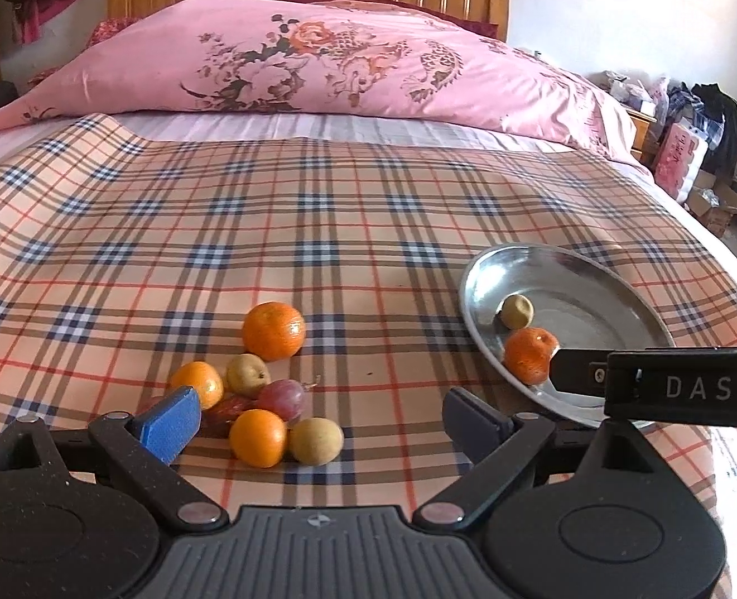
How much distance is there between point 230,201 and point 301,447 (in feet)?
1.063

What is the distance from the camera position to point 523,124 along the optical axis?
0.846 metres

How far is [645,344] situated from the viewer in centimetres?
31.8

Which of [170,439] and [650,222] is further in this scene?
[650,222]

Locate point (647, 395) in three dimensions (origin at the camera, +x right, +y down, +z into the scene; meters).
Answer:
(0.083, 0.028, 0.100)

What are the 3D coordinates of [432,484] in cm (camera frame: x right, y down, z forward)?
(3.8, 10.4, 21.6)

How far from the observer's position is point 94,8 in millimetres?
1354

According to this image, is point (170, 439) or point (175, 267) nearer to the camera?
point (170, 439)

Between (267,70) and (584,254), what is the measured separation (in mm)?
641

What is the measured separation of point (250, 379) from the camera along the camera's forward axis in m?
0.240

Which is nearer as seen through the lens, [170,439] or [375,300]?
[170,439]

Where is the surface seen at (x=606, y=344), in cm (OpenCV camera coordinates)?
(21.5, 4.0, 32.9)

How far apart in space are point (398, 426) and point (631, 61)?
270.2 centimetres

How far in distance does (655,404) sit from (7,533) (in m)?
0.153

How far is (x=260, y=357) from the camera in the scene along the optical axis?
0.267 m

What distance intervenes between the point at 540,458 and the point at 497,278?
28.8 centimetres

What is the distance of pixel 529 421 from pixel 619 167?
104.3cm

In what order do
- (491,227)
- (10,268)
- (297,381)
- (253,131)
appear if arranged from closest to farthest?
(297,381) < (10,268) < (491,227) < (253,131)

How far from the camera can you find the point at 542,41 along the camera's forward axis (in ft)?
5.774

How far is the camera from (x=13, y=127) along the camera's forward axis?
64.1 centimetres

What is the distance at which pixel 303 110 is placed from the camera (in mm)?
746

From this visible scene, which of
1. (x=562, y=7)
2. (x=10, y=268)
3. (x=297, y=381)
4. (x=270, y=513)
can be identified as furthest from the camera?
(x=562, y=7)

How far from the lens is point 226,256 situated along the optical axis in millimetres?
366
